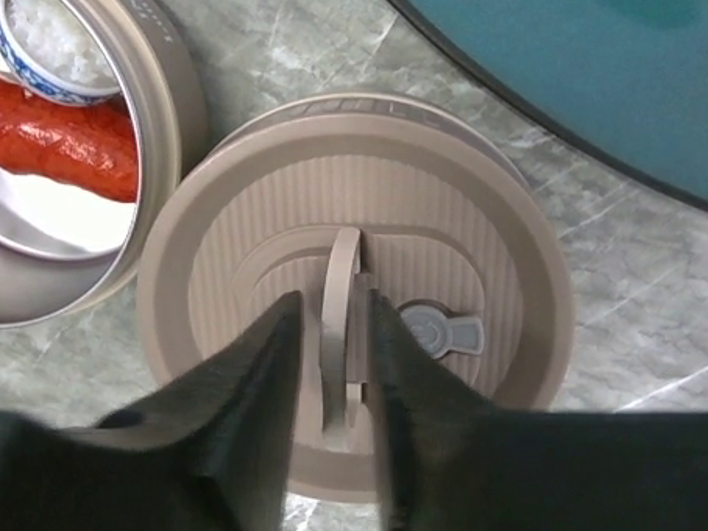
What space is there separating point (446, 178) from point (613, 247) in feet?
0.324

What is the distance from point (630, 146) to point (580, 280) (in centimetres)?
5.6

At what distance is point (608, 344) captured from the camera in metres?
0.228

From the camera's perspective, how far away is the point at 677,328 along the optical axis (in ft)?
0.735

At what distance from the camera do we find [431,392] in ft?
0.283

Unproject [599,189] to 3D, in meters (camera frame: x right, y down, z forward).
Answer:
(0.084, -0.026, 0.208)

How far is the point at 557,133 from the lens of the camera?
0.185 m

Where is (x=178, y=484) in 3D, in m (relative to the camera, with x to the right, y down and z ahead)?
(-0.018, 0.022, 0.062)

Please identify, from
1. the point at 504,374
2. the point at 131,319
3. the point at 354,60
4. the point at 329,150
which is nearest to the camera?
the point at 329,150

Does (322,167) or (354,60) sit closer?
(322,167)

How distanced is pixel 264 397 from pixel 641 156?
0.139 metres

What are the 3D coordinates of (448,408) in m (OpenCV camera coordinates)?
(0.012, 0.018, 0.079)

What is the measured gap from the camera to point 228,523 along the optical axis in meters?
0.085

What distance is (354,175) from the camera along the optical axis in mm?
149

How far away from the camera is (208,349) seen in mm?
172

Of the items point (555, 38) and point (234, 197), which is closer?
point (234, 197)

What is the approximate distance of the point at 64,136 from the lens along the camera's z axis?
0.594 feet

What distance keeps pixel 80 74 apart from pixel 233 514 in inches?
5.26

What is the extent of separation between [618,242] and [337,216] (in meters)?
0.115

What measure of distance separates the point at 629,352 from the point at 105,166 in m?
0.194

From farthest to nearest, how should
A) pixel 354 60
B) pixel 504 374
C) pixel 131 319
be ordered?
pixel 131 319 → pixel 354 60 → pixel 504 374

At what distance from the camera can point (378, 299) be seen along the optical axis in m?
0.139

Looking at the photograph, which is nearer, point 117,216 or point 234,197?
point 234,197
